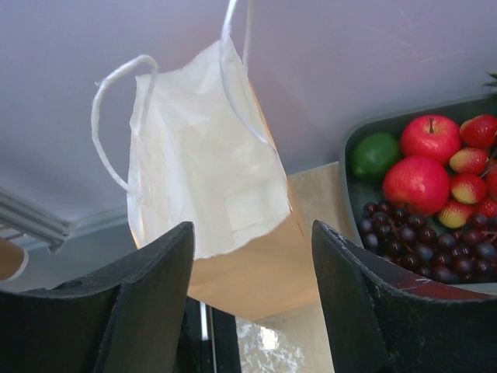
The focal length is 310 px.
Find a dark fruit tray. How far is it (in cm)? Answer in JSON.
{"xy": [358, 193], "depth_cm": 45.1}
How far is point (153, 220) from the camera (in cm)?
24.6
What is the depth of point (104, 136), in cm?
44.0
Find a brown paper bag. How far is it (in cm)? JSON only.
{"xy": [261, 240], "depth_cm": 20.2}
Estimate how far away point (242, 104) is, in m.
0.256
